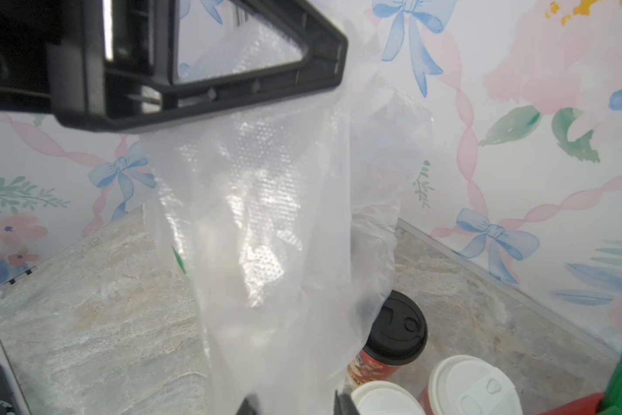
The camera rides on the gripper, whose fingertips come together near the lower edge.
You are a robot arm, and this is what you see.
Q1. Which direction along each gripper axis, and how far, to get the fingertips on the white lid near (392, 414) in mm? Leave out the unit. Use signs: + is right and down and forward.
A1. [86, 180, 125]

